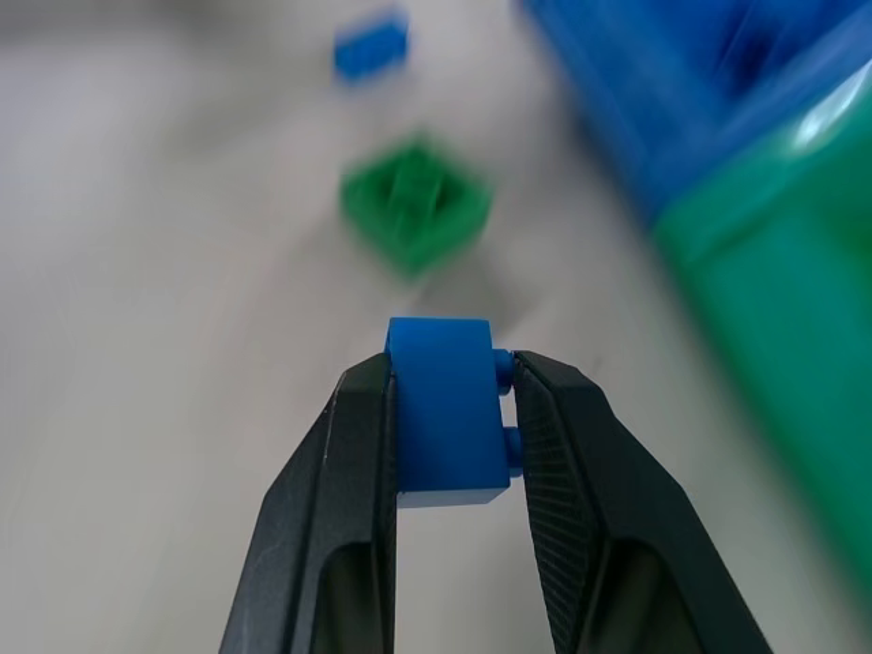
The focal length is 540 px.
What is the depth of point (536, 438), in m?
0.083
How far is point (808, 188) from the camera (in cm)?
12.7
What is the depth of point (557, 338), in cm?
16.1
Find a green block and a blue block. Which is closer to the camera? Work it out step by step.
Green block: at (413, 200), depth ≈ 15.5 cm
Blue block: at (371, 47), depth ≈ 20.8 cm
Compare the depths: 15.5 < 20.8
Closer: green block
